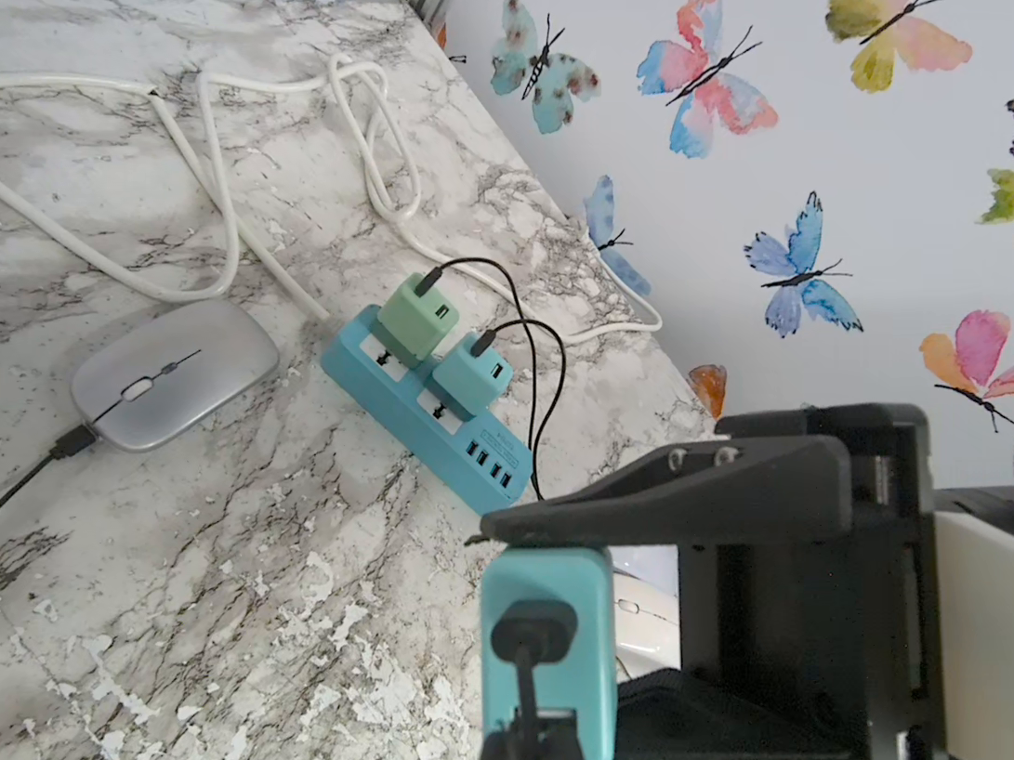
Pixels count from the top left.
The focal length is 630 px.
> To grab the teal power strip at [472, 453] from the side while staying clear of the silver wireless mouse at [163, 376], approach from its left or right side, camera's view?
right
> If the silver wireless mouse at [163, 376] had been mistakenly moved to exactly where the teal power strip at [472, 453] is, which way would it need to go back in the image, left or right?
left
